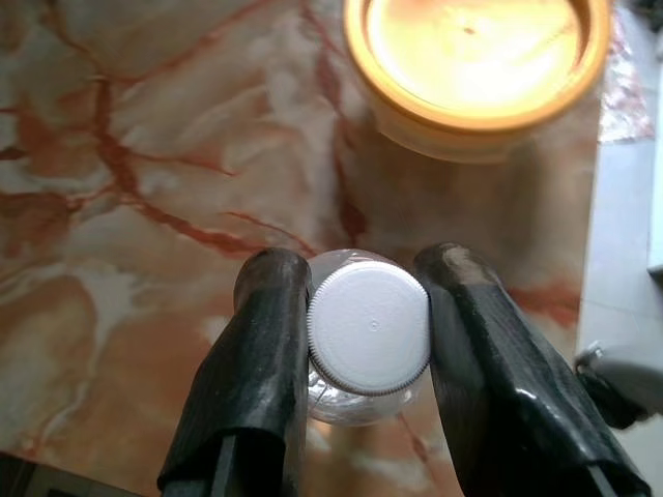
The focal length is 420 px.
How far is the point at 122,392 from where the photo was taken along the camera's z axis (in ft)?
0.728

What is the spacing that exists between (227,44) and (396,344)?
261 mm

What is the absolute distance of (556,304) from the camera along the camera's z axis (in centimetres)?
22.4

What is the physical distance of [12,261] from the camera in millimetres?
245

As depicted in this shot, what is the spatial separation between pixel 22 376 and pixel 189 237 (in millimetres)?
115

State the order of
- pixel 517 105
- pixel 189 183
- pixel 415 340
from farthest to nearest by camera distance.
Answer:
1. pixel 189 183
2. pixel 517 105
3. pixel 415 340

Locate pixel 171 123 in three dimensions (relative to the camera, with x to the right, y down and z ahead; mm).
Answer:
(-103, -79, 264)

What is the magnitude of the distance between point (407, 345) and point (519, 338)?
2.7 centimetres

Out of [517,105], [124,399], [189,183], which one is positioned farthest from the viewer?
[189,183]

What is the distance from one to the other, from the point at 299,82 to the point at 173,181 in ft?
0.331

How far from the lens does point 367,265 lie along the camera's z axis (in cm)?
9.1

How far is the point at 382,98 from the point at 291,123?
0.082 m

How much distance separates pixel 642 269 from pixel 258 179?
1.018 metres

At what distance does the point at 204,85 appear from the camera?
0.270 meters

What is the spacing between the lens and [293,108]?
26.2 centimetres

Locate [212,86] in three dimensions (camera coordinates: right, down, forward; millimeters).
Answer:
(-79, -105, 269)

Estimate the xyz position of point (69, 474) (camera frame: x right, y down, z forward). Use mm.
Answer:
(-137, 116, 215)

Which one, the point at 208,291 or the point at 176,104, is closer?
the point at 208,291

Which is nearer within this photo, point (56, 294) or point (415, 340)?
point (415, 340)

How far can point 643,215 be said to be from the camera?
974 millimetres

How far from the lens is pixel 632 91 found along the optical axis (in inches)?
41.52

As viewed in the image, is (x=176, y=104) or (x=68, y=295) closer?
(x=68, y=295)

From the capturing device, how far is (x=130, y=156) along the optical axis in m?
0.259
